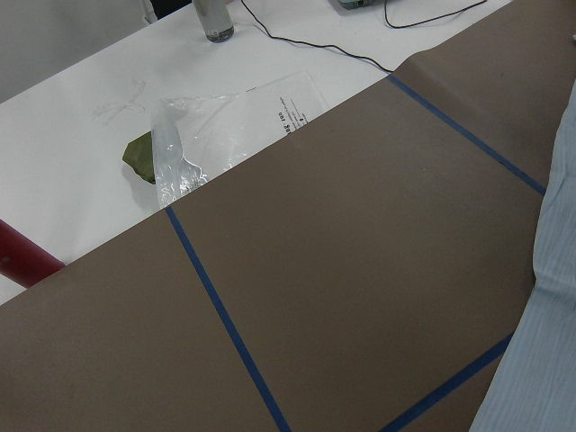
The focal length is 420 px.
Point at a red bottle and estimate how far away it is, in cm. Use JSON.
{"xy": [24, 261], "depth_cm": 62.3}
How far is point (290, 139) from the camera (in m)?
0.635
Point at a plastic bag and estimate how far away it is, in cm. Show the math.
Pixel: (202, 135)
Edges: (153, 159), (303, 72)
Apparent size = sqrt((303 - 153)^2 + (159 - 72)^2) = 173 px
Actual size: about 35.6 cm
Depth = focal length * actual size / apparent size = 420 * 35.6 / 173 = 86.4 cm
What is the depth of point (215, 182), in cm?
61.8
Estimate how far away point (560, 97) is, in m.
0.576
